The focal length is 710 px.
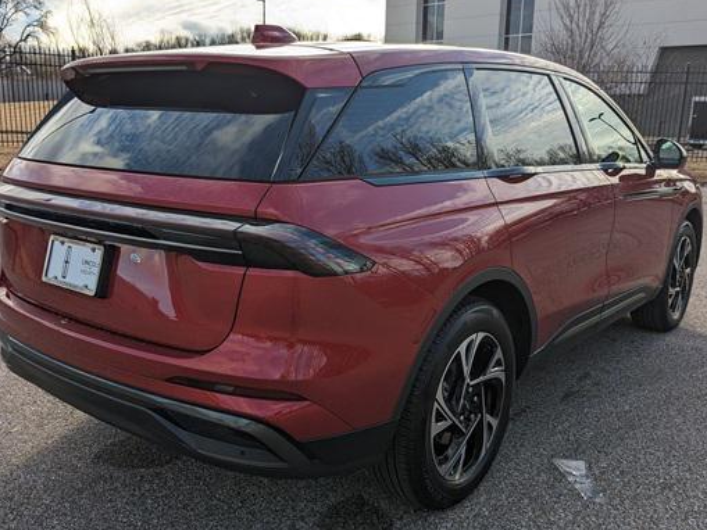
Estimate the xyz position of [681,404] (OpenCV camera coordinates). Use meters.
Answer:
(1.71, 0.73, 3.69)

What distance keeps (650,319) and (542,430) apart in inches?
74.2

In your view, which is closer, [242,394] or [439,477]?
[242,394]

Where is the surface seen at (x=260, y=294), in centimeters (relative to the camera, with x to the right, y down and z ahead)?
(-26, 8, 201)

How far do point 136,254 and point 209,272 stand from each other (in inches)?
11.0

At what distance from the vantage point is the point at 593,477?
2.92m

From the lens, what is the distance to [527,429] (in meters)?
3.35

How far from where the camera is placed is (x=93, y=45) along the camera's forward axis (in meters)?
24.8

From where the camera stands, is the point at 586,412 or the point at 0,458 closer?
the point at 0,458

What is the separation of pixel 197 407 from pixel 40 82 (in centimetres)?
2864

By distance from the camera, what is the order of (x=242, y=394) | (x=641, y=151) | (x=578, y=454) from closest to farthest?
(x=242, y=394)
(x=578, y=454)
(x=641, y=151)

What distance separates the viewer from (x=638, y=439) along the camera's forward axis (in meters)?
3.28

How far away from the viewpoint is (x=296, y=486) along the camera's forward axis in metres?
2.82

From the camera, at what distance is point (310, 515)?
2.61 meters

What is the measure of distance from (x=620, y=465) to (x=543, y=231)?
3.47ft

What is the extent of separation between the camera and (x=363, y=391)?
2185 mm

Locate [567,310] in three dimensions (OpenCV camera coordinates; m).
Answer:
(1.01, 0.21, 3.36)

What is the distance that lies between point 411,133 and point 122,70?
106cm

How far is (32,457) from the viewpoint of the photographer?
2966 mm

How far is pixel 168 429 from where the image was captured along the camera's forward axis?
7.02ft

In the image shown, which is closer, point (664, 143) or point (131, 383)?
point (131, 383)

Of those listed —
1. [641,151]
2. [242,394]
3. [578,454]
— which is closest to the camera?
[242,394]

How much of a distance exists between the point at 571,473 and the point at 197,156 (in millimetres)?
1986
